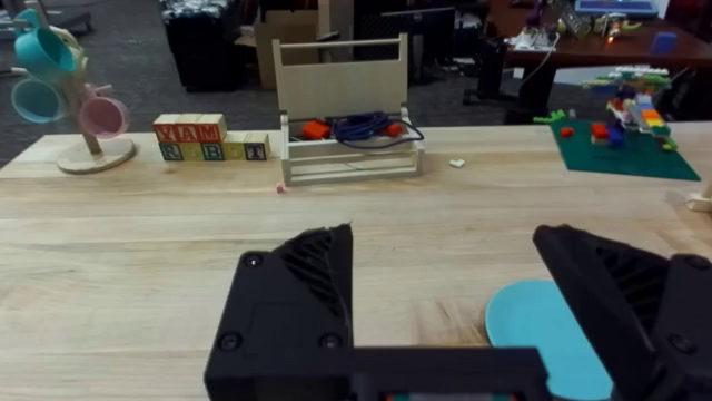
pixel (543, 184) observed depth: 52 cm.
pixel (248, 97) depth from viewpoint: 310 cm.
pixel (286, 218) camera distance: 48 cm.
